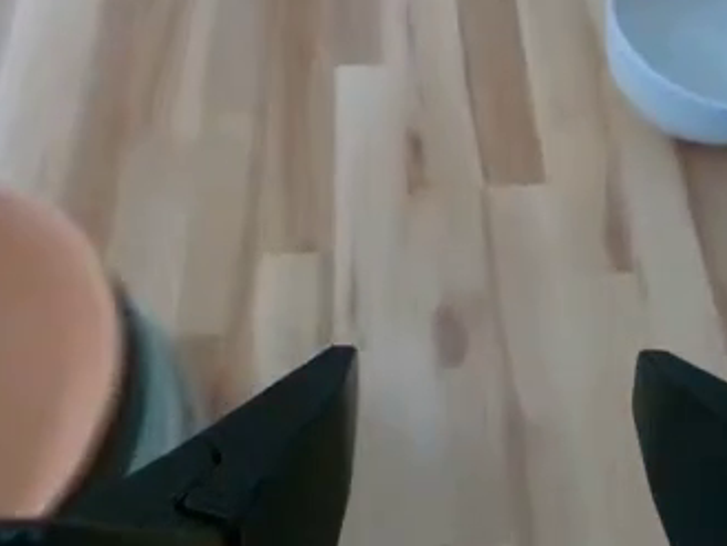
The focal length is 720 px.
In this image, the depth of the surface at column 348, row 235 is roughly 0.426 metres.
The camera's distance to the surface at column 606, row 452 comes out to 0.360 metres.
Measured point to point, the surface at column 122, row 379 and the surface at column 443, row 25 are 0.361 metres apart.
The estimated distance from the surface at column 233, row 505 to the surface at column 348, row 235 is 0.365 metres.
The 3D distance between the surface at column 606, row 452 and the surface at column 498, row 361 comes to 0.073 metres.
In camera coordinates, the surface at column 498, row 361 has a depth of 0.386 metres.
